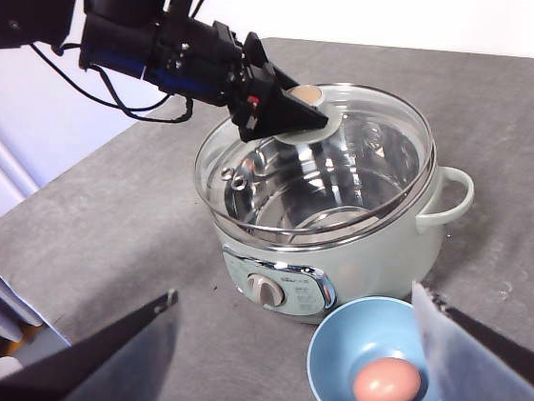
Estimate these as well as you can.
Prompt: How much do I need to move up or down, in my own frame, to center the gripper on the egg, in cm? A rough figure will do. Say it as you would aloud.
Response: Down: nineteen centimetres

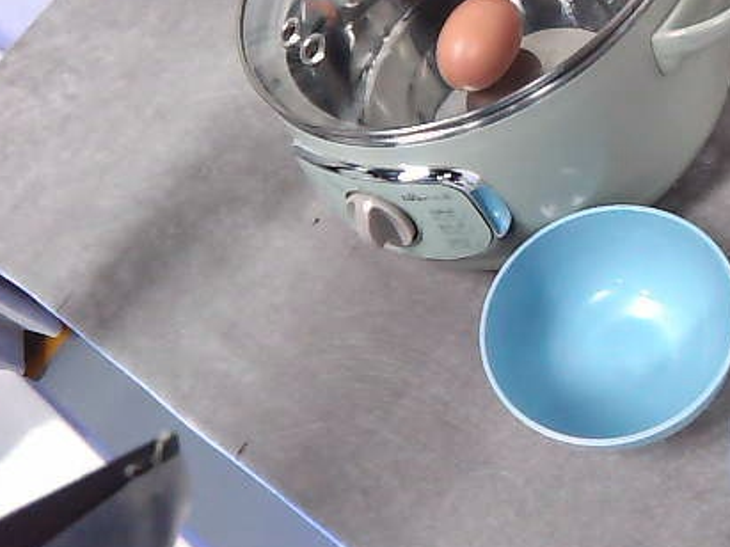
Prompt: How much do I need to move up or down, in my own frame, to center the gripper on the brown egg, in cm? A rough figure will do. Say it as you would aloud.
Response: Up: five centimetres

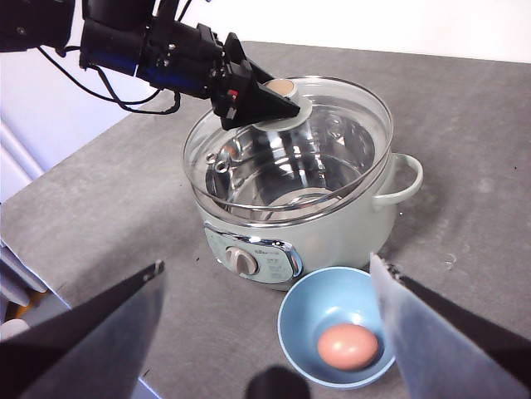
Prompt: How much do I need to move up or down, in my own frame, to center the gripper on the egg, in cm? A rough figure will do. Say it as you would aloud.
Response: Down: nineteen centimetres

